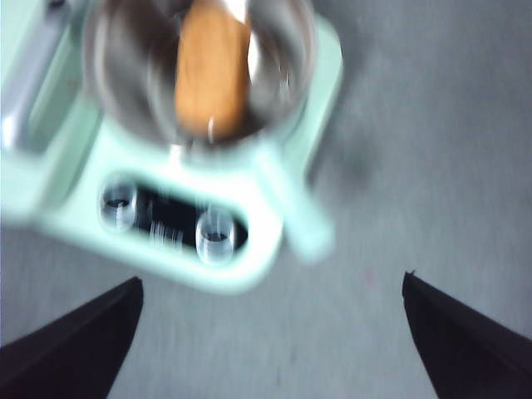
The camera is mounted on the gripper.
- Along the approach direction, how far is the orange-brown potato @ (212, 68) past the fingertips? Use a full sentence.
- To be level with the orange-brown potato @ (212, 68), the gripper must still advance 6.4 inches.
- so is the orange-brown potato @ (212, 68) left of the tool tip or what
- yep
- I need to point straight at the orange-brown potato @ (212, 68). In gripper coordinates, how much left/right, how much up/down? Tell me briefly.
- You'd move 1.6 inches left and 2.4 inches up.
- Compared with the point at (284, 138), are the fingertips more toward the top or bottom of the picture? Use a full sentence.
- The fingertips are closer to the bottom edge than the point at (284, 138).
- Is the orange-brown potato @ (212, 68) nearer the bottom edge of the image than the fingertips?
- Nope.
